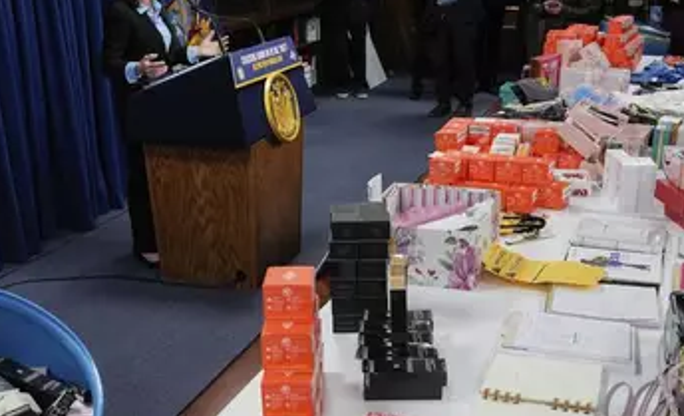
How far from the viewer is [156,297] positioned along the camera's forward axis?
11.6ft

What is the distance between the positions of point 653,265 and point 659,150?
831 mm

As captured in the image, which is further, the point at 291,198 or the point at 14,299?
the point at 291,198

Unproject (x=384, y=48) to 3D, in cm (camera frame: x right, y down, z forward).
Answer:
(42, -152, 855)

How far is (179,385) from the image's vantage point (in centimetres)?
287

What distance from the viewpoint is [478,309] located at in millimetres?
1807

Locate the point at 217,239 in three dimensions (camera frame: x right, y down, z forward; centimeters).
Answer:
(-47, 12, 343)

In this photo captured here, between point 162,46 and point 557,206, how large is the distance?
6.42 feet

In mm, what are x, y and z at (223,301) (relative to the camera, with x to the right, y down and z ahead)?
(-451, 362, 3439)

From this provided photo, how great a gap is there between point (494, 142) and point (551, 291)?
750mm

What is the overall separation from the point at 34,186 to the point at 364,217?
9.44 ft

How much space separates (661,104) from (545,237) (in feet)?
5.01

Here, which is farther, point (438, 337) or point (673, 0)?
point (673, 0)

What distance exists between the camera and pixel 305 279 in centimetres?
131

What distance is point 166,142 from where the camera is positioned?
3.33 m

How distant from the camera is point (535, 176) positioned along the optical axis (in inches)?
93.3

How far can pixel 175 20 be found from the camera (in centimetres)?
399

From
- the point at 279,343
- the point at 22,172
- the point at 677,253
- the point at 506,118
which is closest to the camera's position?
the point at 279,343

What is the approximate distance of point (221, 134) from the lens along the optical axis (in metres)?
3.20

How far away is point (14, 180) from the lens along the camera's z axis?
396 centimetres

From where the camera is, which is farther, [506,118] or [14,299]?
[506,118]

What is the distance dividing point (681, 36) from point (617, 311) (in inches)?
190

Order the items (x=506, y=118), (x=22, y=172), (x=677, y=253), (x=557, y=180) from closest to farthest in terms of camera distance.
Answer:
(x=677, y=253) < (x=557, y=180) < (x=506, y=118) < (x=22, y=172)
